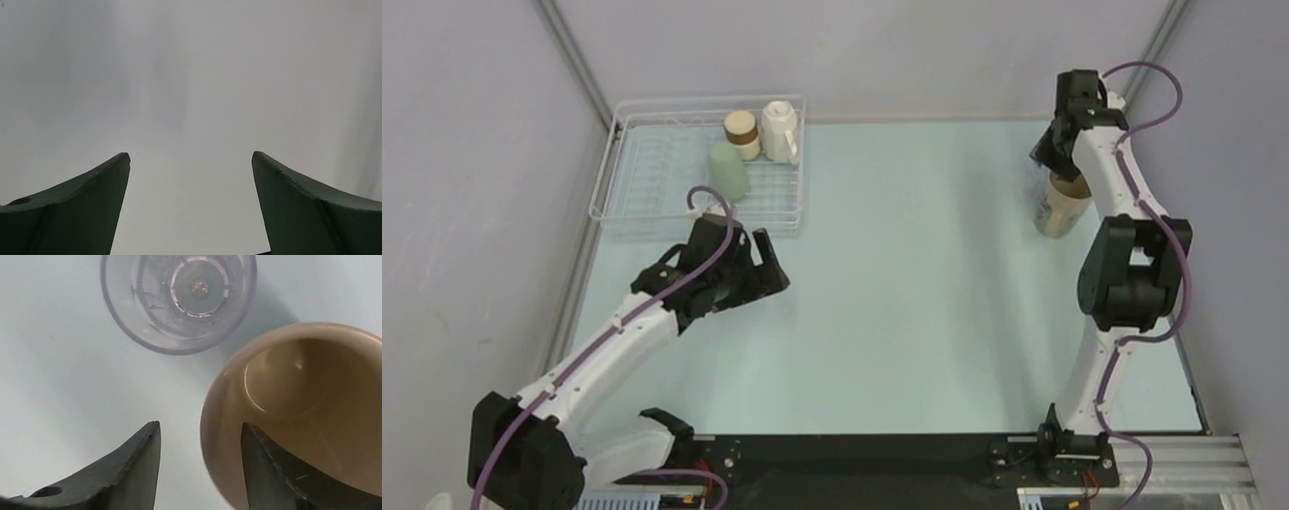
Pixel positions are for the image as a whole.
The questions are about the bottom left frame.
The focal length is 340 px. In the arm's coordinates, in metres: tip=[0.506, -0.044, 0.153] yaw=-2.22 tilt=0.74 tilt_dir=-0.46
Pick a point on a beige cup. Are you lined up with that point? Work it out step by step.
Beige cup: at (328, 407)
Where the gripper would land if it went straight down: (200, 429)
Gap right in the picture ≈ 0.070 m
Gap up in the picture ≈ -0.007 m (measured in the arm's xy plane; from this camera angle, the point appears above the landing spot)
Picture right, in the arm's axes = (cos(yaw), sin(yaw)) = (cos(-2.22), sin(-2.22)) = (-0.605, -0.797)
Picture up, in the arm's axes = (-sin(yaw), cos(yaw)) = (0.797, -0.605)
Move = gap right × picture right + gap up × picture up = 0.070 × (-0.605, -0.797) + (-0.007) × (0.797, -0.605) = (-0.048, -0.052) m
New position = tip + move = (0.506, -0.044) + (-0.048, -0.052) = (0.458, -0.096) m
Distance to move = √((-0.048)² + (-0.052)²) = 0.071 m
Lined up (within 0.02 m)? 0.071 ≥ 0.02, so no
